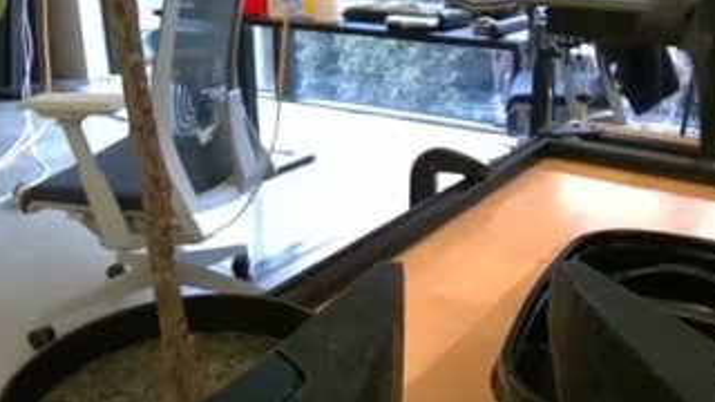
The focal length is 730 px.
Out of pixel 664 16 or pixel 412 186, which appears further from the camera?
pixel 412 186

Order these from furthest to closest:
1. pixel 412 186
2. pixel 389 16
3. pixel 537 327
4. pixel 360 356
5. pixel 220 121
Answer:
pixel 389 16 → pixel 220 121 → pixel 412 186 → pixel 537 327 → pixel 360 356

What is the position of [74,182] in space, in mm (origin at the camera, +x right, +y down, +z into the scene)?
(-715, -50, 1900)

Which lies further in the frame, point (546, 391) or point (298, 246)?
point (298, 246)

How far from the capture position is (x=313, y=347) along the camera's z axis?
3.03 inches

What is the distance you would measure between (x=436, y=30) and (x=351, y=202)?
3.016 feet

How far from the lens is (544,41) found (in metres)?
1.26

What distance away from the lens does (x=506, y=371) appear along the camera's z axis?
1.109ft

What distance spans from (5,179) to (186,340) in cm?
353.6

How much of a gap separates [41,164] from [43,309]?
1491 millimetres

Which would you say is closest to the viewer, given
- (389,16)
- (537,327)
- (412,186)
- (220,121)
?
(537,327)

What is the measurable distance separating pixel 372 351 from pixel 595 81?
9.328 feet

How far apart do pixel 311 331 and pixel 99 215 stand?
173.6 cm

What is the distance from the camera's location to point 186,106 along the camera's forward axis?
6.043 ft

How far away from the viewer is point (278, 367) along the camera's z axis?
7.3 centimetres

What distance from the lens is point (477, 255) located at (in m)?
0.56

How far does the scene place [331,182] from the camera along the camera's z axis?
3185 millimetres

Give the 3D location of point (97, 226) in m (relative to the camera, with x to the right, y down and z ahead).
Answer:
(-0.603, 0.058, 1.743)

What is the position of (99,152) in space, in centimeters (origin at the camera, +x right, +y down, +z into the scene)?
(-64.2, -12.2, 186.1)

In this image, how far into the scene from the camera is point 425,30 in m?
2.25

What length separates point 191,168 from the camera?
1.88 metres

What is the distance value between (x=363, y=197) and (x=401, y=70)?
3.105 ft

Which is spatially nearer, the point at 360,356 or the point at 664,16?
the point at 360,356
